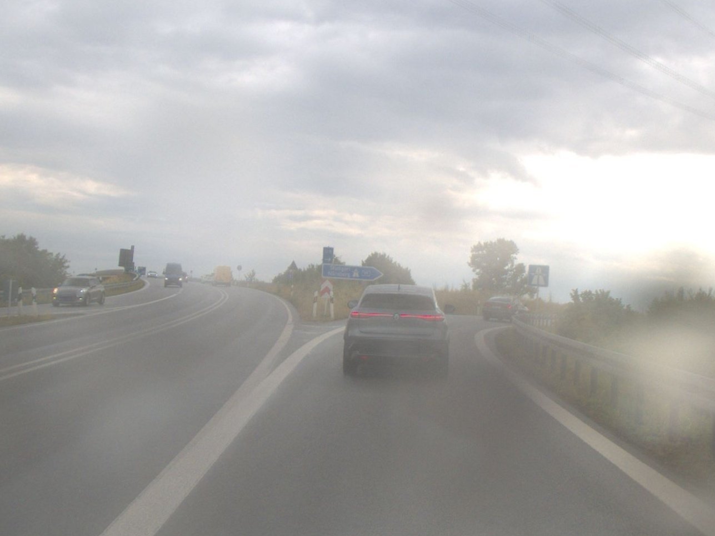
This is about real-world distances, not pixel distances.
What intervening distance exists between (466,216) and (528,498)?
30.5 m

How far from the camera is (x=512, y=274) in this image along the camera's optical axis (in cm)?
3621

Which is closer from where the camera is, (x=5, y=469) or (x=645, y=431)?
(x=5, y=469)

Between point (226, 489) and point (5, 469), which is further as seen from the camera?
point (5, 469)

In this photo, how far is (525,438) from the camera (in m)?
9.00

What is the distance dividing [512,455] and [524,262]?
28.7 m

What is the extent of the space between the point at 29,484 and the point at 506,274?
30.8 metres

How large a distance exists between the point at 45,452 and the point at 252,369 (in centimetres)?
744

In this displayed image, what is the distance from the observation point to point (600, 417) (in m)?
11.0

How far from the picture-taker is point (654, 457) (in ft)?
26.3

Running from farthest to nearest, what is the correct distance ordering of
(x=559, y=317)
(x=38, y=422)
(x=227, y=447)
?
(x=559, y=317) > (x=38, y=422) > (x=227, y=447)

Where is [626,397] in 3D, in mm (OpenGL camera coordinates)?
(3735, -1710, -12306)

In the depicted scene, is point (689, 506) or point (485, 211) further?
point (485, 211)

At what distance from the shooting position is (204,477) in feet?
22.7

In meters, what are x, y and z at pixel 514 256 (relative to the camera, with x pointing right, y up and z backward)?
(6.35, 0.44, -36.14)

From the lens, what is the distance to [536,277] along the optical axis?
36.1 m

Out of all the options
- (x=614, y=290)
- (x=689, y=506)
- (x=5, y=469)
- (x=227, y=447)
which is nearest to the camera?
(x=689, y=506)

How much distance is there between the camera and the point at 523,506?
20.4 ft

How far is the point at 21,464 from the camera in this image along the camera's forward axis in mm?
7583

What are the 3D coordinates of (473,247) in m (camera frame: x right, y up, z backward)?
(4.72, 0.80, -36.32)

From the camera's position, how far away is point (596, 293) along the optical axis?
3546cm

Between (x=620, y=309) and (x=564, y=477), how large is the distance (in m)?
31.5

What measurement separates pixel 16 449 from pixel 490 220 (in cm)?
2983
